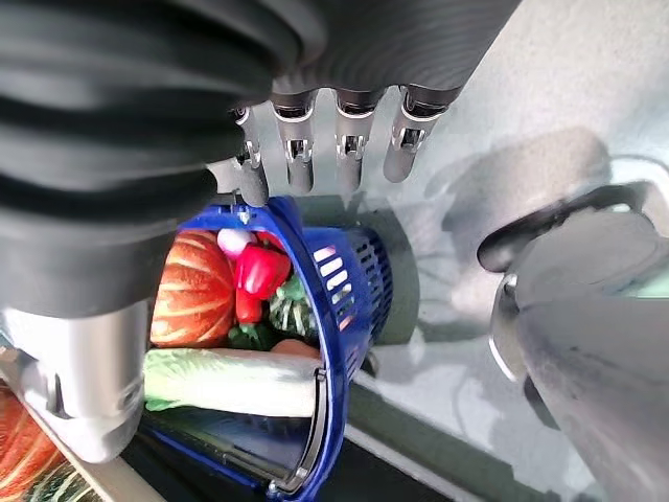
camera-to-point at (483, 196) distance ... 52.3 centimeters
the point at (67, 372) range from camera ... 7.0 centimeters
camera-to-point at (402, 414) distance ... 66.6 centimeters
